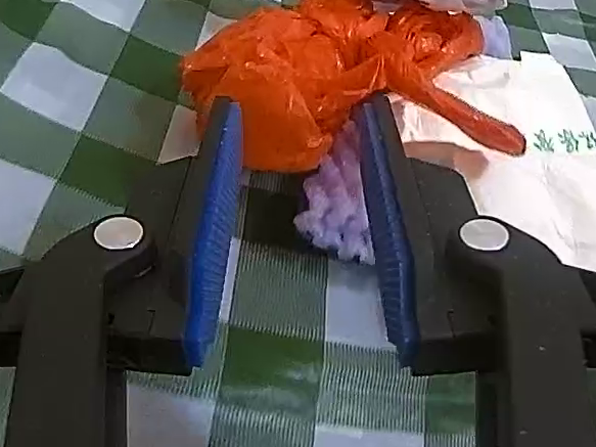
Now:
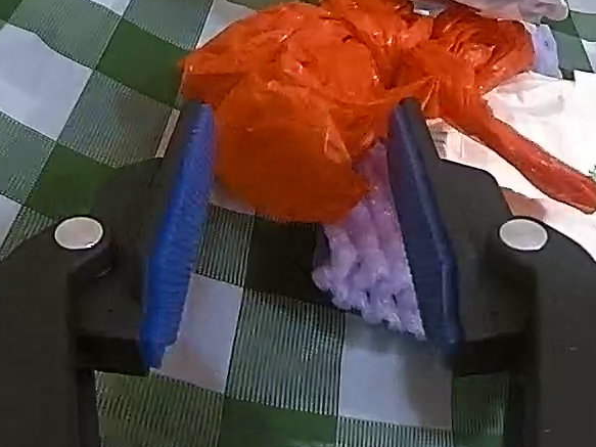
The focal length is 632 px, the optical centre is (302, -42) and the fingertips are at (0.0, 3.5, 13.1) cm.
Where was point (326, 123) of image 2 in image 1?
[295, 96]
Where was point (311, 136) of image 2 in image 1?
[281, 100]
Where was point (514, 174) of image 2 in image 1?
[455, 130]
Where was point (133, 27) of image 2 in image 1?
[139, 41]
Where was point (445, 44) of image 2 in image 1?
[399, 34]
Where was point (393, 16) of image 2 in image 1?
[353, 14]
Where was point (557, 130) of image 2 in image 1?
[502, 100]
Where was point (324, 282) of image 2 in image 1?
[304, 224]
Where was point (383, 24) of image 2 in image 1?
[344, 19]
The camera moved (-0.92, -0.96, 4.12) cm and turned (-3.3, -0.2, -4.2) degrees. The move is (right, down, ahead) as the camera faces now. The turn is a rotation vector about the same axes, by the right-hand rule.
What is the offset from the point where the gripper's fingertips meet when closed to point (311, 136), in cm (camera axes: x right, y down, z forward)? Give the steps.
In image 1: (281, 100)
Lens distortion: small
Corrected for the turn = (281, 100) rotated by (3.3, 0.2, 4.2) degrees = (275, 60)
Parallax in y = 60 - 136 = -76 px
Pixels from centre = 60 - (-42) = 102 px
Depth = (focal length * move down - pixels from centre * move ahead) / parallax = (632 * (-0.96) - 102 * 4.12) / (-76) = (-606.72 - 420.24) / (-76) = -1026.96 / (-76) = 13.5 cm
Right of the camera ≈ 0.2 cm
Down from the camera ≈ 4.0 cm
From the fingertips = (right, down, depth) - fingertips = (0.2, 4.0, 13.5) - (0.0, 3.5, 13.1) = (0.2, 0.5, 0.4) cm
Would closing now pinch that exact spot? yes
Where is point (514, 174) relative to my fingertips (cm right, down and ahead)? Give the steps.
In image 1: (455, 130)
Lens distortion: too large to triangulate
Depth ≈ 14.5 cm
Right of the camera ≈ 5.3 cm
Down from the camera ≈ 5.4 cm
From the fingertips = (right, down, depth) - fingertips = (5.3, 5.4, 14.5) - (0.0, 3.5, 13.1) = (5.3, 1.9, 1.4) cm
Would closing now pinch that exact spot? no
